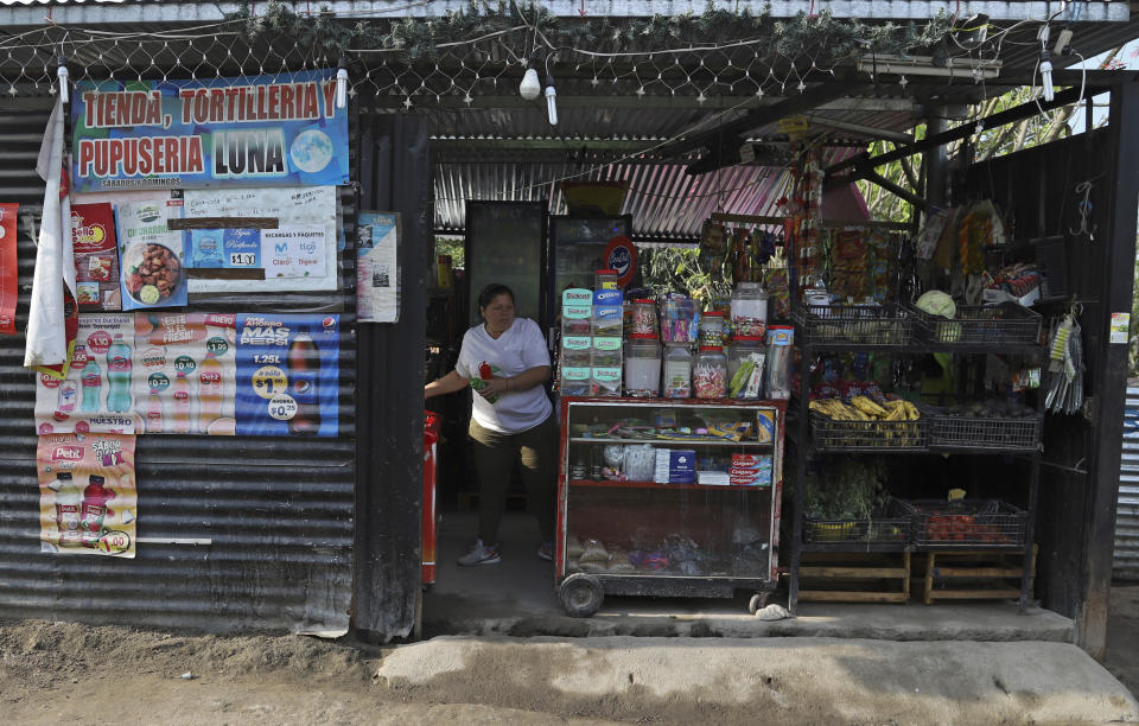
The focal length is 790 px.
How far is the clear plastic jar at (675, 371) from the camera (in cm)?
465.6
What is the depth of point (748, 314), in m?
4.785
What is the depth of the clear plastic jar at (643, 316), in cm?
466.0
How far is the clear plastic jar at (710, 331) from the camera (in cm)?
470.3
